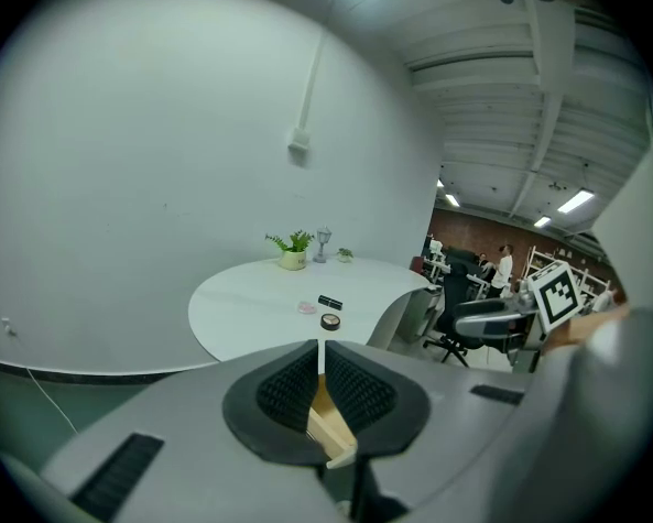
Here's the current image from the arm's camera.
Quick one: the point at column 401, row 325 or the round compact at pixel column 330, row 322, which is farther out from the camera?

From the camera's viewpoint, the farther of the round compact at pixel column 330, row 322 and the point at column 401, row 325 is the point at column 401, row 325.

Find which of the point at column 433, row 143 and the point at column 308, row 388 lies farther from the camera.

Measured from the camera, the farther of the point at column 433, row 143 and the point at column 308, row 388 is the point at column 433, row 143.

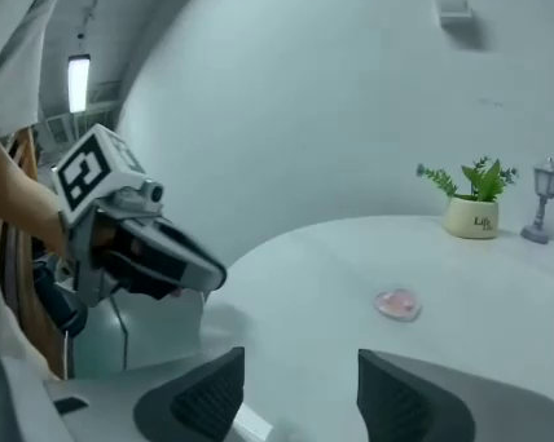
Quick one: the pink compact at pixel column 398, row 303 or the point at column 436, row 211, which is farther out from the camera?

From the camera's viewpoint, the farther of the point at column 436, row 211 and the pink compact at pixel column 398, row 303 is the point at column 436, row 211.

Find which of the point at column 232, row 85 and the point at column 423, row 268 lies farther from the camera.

Measured from the camera, the farther of the point at column 232, row 85 and the point at column 423, row 268 is the point at column 232, row 85.

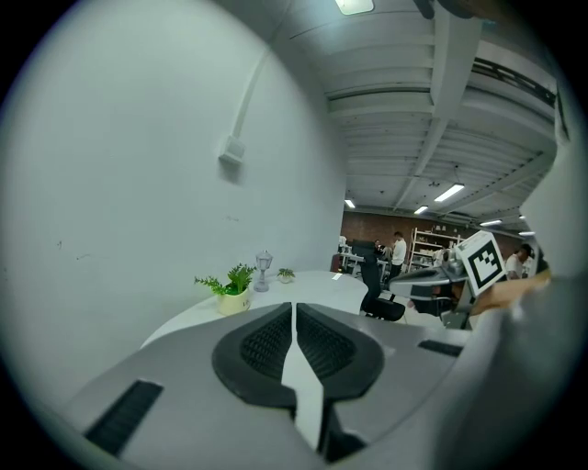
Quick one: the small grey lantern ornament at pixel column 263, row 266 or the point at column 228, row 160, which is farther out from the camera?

From the camera's viewpoint, the farther of the point at column 228, row 160 and the small grey lantern ornament at pixel column 263, row 266 is the small grey lantern ornament at pixel column 263, row 266.

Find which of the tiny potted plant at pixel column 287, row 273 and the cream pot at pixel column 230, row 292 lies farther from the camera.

Measured from the camera, the farther of the tiny potted plant at pixel column 287, row 273 and the cream pot at pixel column 230, row 292 is the tiny potted plant.

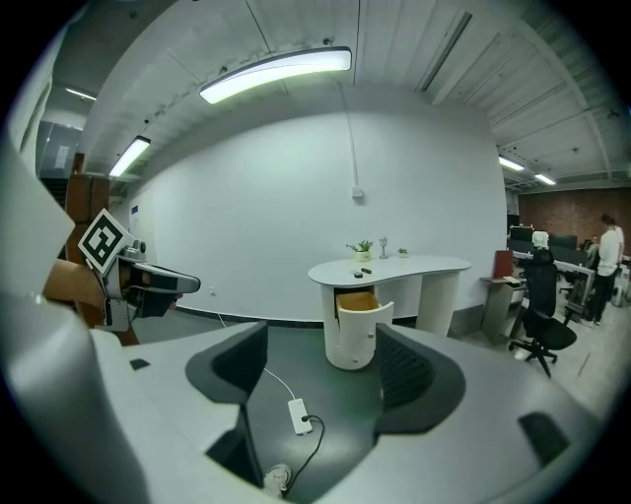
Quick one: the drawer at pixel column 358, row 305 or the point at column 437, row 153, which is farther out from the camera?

From the camera's viewpoint, the farther of the point at column 437, row 153 and the drawer at pixel column 358, row 305 is the point at column 437, row 153.

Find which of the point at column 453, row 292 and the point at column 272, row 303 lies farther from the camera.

Measured from the camera, the farther of the point at column 453, row 292 and the point at column 272, row 303 is the point at column 272, row 303.

